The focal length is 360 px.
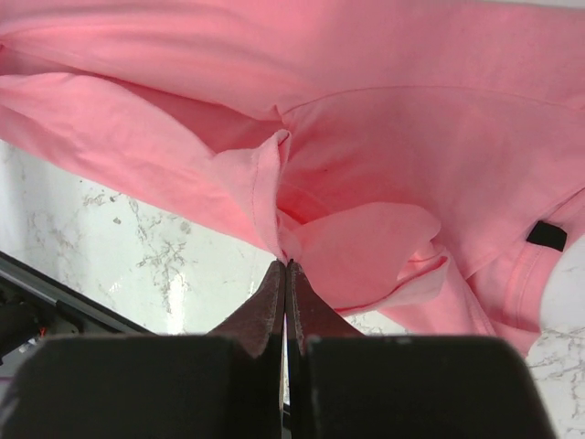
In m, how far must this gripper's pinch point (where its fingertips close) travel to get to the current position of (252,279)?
0.208

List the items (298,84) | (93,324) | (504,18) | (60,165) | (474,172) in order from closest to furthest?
(504,18)
(474,172)
(298,84)
(60,165)
(93,324)

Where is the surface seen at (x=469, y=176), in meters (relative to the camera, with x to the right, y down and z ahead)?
(0.121, -0.030, 0.240)

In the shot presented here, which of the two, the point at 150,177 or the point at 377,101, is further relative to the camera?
the point at 150,177

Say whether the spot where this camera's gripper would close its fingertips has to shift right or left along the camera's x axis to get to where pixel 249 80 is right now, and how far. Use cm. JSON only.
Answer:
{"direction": "left", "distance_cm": 3.0}

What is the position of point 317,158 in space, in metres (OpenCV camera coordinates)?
(0.021, -0.048, 0.276)

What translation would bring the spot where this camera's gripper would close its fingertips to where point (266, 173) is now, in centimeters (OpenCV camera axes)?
(-0.9, -4.3, 1.8)

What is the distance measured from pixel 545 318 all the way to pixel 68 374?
31.3cm

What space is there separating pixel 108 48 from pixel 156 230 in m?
0.176

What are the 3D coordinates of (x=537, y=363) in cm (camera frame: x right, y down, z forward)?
(19.1, 11.1, 27.5)

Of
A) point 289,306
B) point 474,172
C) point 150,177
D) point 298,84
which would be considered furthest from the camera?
point 150,177

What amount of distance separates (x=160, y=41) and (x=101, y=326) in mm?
381

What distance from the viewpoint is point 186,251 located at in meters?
0.370

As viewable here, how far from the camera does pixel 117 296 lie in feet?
1.461

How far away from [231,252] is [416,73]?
22.2 cm

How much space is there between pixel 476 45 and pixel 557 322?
0.665ft

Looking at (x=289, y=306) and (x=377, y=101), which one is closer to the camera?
(x=289, y=306)

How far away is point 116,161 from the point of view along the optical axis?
1.128ft

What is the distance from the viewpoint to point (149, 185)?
13.46 inches

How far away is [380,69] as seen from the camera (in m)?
0.239

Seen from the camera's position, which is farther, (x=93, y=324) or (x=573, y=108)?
(x=93, y=324)

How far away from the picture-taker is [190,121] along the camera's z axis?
30.2 centimetres

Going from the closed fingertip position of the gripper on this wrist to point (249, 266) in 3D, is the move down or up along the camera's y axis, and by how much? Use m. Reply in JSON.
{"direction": "down", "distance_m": 0.024}

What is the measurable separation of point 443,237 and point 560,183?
7.8 centimetres

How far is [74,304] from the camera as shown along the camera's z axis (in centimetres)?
48.9

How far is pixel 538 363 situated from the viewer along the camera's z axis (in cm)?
27.4

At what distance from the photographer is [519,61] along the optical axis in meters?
0.210
